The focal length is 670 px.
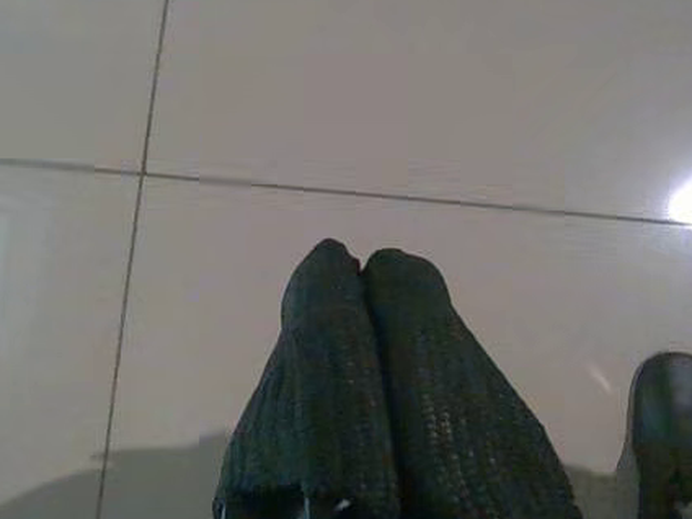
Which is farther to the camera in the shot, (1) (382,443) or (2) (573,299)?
(2) (573,299)

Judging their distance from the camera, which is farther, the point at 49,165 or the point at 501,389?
the point at 49,165

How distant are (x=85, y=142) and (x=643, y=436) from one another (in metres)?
0.603

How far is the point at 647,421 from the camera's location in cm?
61.1

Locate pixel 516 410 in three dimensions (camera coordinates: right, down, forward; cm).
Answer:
(1.7, 1.5, 6.8)

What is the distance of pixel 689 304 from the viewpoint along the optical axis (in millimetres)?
641

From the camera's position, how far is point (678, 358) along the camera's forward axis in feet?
2.037

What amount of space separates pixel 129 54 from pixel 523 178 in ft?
1.360

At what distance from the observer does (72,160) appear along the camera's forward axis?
2.160ft

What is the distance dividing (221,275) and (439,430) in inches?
23.62

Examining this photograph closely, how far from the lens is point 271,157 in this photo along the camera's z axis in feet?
2.136

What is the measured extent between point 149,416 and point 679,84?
0.611 m

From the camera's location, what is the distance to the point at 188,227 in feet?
2.136

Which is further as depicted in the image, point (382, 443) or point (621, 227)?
point (621, 227)

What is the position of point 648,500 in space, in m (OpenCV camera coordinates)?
(0.264, 0.210, 0.597)

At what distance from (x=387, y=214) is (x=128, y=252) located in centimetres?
26.0

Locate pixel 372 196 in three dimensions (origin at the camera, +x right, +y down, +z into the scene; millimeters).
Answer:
(26, -61, 648)

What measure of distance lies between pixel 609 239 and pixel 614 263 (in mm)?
24

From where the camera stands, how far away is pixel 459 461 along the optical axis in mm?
61

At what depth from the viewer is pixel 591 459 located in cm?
63.0

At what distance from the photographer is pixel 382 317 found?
78 mm
